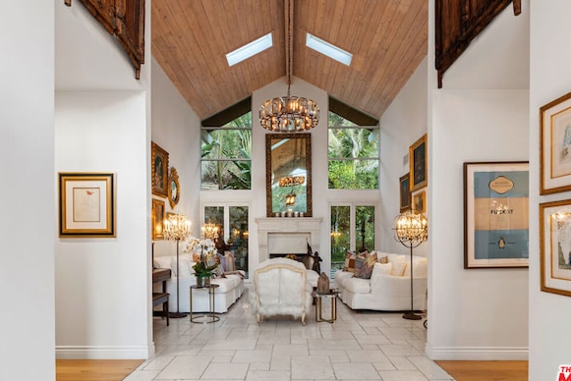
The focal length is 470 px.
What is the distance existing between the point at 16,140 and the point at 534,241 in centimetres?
291

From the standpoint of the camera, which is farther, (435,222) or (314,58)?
(314,58)

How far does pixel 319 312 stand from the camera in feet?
21.8

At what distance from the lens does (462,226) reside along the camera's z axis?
183 inches

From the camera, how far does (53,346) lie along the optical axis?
2685 mm

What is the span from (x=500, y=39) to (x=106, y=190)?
3820mm

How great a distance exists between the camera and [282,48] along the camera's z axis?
991 centimetres

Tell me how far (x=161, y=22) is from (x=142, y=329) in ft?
14.3

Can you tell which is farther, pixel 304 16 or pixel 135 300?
pixel 304 16

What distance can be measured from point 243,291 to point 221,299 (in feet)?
9.49

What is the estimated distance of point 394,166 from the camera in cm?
1019

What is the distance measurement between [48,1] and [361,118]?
32.0ft

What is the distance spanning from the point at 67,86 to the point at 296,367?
355 centimetres

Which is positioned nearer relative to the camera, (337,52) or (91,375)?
(91,375)

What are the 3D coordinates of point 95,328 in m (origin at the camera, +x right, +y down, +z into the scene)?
(-1.91, 1.39, 4.70)

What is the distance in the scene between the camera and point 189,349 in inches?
201

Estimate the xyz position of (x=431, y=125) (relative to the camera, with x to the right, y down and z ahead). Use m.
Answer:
(1.49, -0.67, 4.73)

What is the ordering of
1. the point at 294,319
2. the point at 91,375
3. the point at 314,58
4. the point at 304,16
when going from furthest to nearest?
the point at 314,58
the point at 304,16
the point at 294,319
the point at 91,375

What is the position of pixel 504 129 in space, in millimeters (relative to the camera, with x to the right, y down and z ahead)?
(2236, -627, 4731)

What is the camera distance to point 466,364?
443cm

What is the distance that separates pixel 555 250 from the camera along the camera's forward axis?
2.47 metres

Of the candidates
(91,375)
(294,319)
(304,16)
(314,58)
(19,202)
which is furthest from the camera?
(314,58)

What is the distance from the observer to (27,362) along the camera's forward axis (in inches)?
95.7
